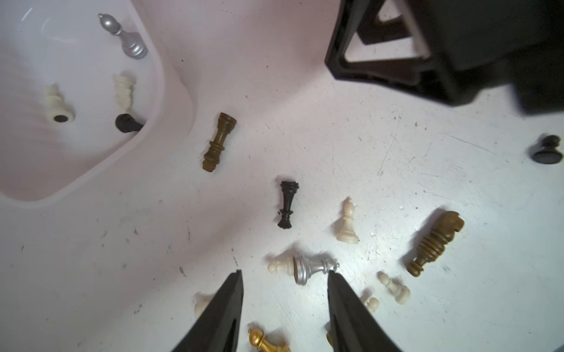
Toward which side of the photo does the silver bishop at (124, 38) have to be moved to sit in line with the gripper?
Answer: Right
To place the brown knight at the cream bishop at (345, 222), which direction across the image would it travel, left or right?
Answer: Left
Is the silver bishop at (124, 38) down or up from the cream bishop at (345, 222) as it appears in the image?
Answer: Up
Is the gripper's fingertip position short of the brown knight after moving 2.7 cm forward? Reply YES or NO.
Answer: YES
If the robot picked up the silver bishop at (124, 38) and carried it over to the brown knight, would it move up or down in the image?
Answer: Down
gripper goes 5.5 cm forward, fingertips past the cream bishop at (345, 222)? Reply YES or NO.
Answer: NO
